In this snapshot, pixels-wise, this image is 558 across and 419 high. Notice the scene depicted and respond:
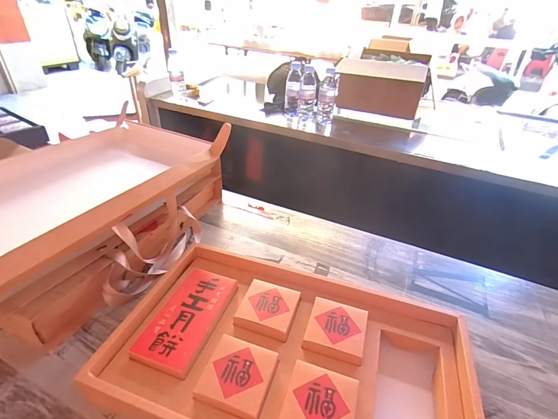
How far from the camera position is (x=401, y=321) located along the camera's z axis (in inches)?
19.79

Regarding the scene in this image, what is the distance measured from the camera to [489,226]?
1.217 m

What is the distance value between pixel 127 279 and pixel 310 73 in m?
0.855

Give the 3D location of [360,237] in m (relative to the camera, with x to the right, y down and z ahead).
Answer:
(0.192, 0.066, 0.737)

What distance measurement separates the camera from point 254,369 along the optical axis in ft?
1.356

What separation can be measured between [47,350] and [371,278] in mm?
561

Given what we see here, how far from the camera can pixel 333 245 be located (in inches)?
27.91

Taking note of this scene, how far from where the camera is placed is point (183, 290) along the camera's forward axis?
0.522 m

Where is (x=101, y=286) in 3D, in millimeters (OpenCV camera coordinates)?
(-302, 130, 533)

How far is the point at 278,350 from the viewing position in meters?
0.460

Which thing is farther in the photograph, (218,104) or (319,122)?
(218,104)

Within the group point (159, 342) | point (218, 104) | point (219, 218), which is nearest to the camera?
point (159, 342)

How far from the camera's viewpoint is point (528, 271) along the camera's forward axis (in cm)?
113.5

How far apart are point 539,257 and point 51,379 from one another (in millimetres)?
1394

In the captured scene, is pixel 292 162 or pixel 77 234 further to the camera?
pixel 292 162

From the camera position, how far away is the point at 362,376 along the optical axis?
431 millimetres

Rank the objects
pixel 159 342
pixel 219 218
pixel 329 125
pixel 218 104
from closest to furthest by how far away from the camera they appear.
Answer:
pixel 159 342, pixel 219 218, pixel 329 125, pixel 218 104

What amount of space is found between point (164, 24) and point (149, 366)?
2532 millimetres

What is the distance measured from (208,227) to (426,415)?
1.777ft

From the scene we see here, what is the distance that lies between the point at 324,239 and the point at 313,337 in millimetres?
297

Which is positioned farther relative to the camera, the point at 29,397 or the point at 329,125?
the point at 329,125

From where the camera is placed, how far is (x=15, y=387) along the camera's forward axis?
433 mm

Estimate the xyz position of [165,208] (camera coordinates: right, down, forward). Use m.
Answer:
(-0.239, -0.002, 0.661)
